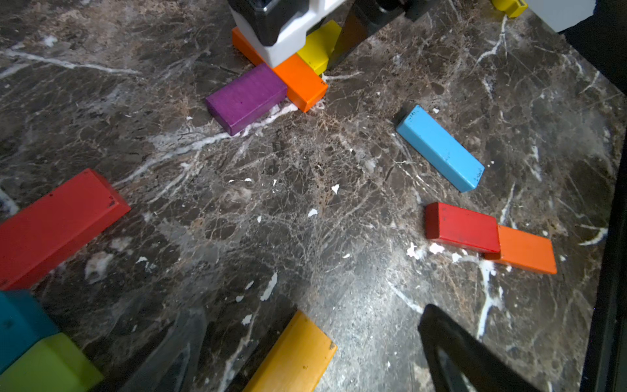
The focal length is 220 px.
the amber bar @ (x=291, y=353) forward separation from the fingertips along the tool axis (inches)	0.5
